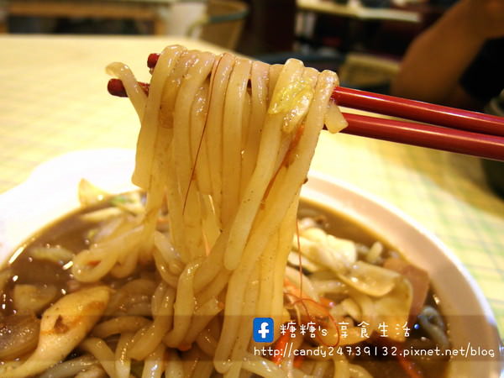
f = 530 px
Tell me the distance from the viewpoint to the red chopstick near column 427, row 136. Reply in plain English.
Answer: Its depth is about 19.4 centimeters.
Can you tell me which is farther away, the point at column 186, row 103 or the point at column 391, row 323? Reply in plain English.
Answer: It would be the point at column 391, row 323.
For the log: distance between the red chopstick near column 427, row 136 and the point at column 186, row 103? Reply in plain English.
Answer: It comes to 9.0 centimeters.
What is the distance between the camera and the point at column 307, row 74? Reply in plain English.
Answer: The depth is 19.2 centimeters.
